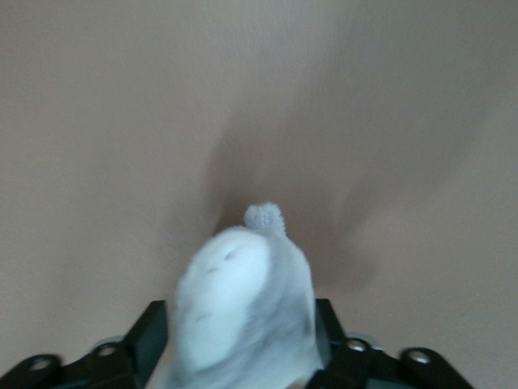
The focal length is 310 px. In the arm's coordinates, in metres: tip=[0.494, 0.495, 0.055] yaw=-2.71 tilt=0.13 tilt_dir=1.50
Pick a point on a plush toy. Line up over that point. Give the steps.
Plush toy: at (245, 312)
Where the gripper would land: (240, 309)
Error right in the image ≈ 0.006 m
Error up in the image ≈ 0.016 m
Image right, in the arm's axes = (cos(yaw), sin(yaw)) = (cos(-2.71), sin(-2.71)) = (-0.908, -0.418)
Image up, in the arm's axes = (-sin(yaw), cos(yaw)) = (0.418, -0.908)
Move = error right × image right + error up × image up = 0.006 × (-0.908, -0.418) + 0.016 × (0.418, -0.908) = (0.001, -0.017) m
Target = tip + move = (0.494, 0.495) + (0.001, -0.017) = (0.495, 0.478) m
Distance to move = √(0.001² + (-0.017)²) = 0.017 m
Lined up already (within 0.02 m)? 0.017 < 0.02, so yes
